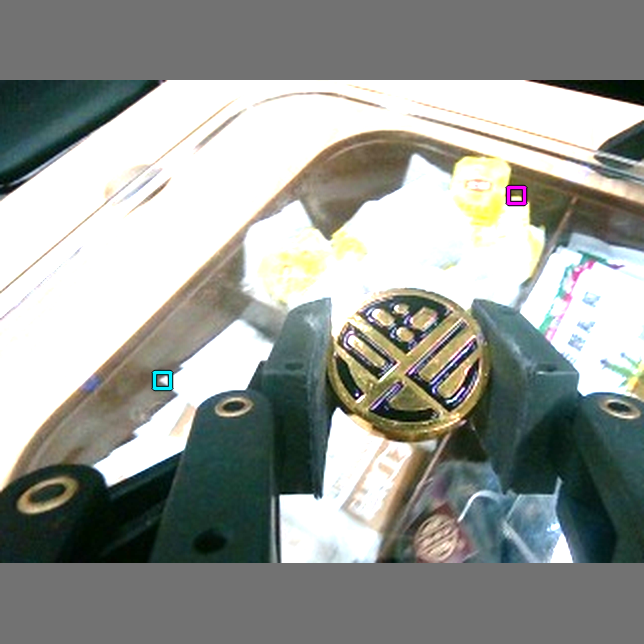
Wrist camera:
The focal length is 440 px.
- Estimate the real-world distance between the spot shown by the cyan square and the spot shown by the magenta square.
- 7.7 in
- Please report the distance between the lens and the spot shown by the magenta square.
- 8.5 in
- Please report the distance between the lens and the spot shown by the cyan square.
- 8.0 in
